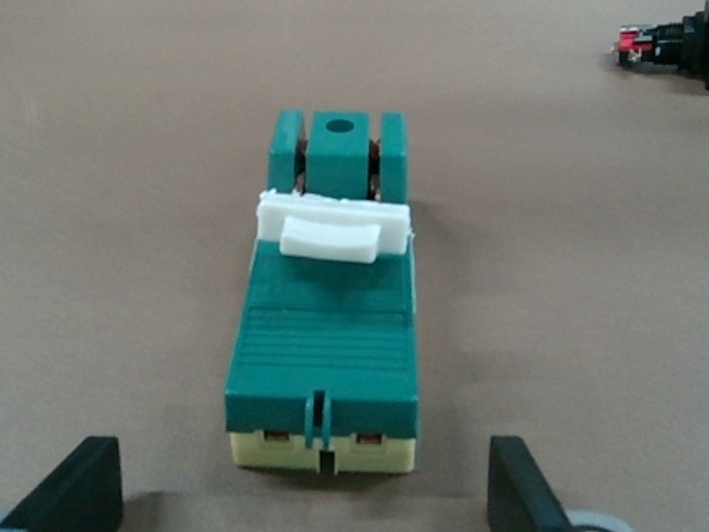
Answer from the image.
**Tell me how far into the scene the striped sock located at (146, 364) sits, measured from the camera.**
I don't see any striped sock in this image.

**Find a switch and give the pixel.**
(324, 327)

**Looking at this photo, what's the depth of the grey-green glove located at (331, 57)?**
I'd need a view that shows the grey-green glove, and this one doesn't.

